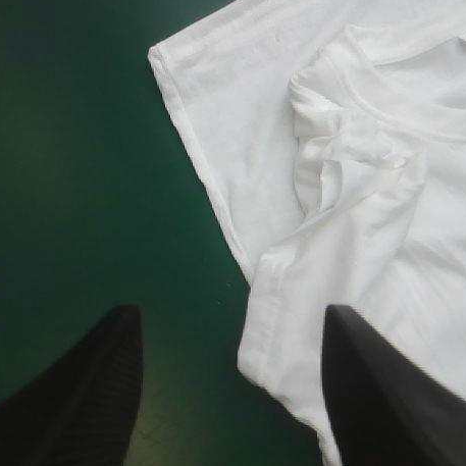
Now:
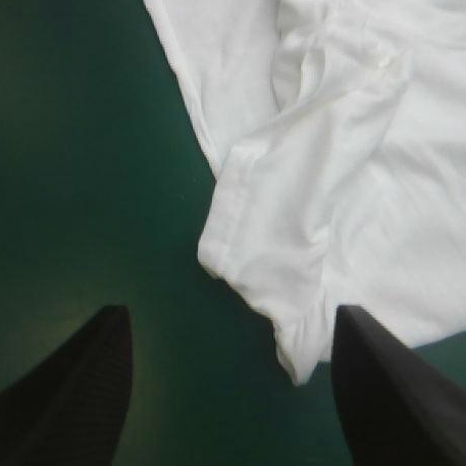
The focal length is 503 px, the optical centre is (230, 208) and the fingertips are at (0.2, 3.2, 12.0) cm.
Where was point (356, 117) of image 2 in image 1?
[377, 224]
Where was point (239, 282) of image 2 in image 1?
[280, 393]
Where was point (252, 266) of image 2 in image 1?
[291, 375]
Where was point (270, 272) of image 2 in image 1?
[309, 381]
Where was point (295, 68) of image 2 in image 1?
[315, 175]
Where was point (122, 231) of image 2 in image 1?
[165, 341]
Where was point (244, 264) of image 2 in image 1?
[283, 373]
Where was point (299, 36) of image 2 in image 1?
[316, 146]
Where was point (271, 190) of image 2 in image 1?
[303, 296]
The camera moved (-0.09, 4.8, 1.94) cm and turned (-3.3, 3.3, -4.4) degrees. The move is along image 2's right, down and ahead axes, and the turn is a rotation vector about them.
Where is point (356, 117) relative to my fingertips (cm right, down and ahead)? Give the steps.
Same point in image 1: (377, 224)
Lens distortion: small
Without the rotation = (377, 224) rotated by (3.3, -3.3, 4.4) degrees = (345, 205)
Parallax in y = 205 - 117 = 88 px
Pixels from centre = 205 - 208 = -3 px
Depth = (focal length * move down - pixels from centre * move ahead) / parallax = (503 * 4.8 - (-3) * 1.94) / 88 = (2414.4 - (-5.82)) / 88 = 2420.22 / 88 = 27.5 cm
Right of the camera = (x - centre x) * depth / focal length = (356 - 230) * 27.5 / 503 = 6.9 cm
Down from the camera = (y - centre y) * depth / focal length = (117 - 208) * 27.5 / 503 = -5.0 cm
From the fingertips = (right, down, depth) - fingertips = (6.9, -5.0, 27.5) - (0.2, 3.2, 12.0) = (6.7, -8.2, 15.5) cm
Is that point where the fingertips would close? no
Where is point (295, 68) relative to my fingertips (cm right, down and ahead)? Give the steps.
Same point in image 1: (315, 175)
Lens distortion: small
Without the rotation = (315, 175) rotated by (3.3, -3.3, 4.4) degrees = (289, 152)
Parallax in y = 152 - 68 = 84 px
Pixels from centre = 152 - 208 = -56 px
Depth = (focal length * move down - pixels from centre * move ahead) / parallax = (503 * 4.8 - (-56) * 1.94) / 84 = (2414.4 - (-108.64)) / 84 = 2523.04 / 84 = 30.0 cm
Right of the camera = (x - centre x) * depth / focal length = (295 - 230) * 30.0 / 503 = 3.9 cm
Down from the camera = (y - centre y) * depth / focal length = (68 - 208) * 30.0 / 503 = -8.3 cm
From the fingertips = (right, down, depth) - fingertips = (3.9, -8.3, 30.0) - (0.2, 3.2, 12.0) = (3.7, -11.5, 18.0) cm
Is that point where the fingertips would close? no
